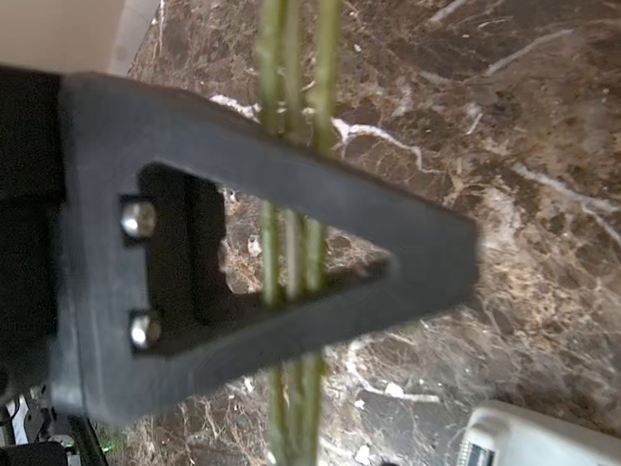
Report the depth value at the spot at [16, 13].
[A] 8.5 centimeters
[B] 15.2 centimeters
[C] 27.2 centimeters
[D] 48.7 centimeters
A
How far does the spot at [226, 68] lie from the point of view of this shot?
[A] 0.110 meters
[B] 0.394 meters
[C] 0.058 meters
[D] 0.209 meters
B
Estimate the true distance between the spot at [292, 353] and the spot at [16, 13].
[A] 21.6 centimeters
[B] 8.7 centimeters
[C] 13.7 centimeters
B
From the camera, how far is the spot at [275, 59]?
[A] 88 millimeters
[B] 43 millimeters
A
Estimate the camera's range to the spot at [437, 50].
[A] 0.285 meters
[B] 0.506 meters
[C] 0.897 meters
A
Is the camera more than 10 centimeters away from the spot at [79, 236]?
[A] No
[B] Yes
A
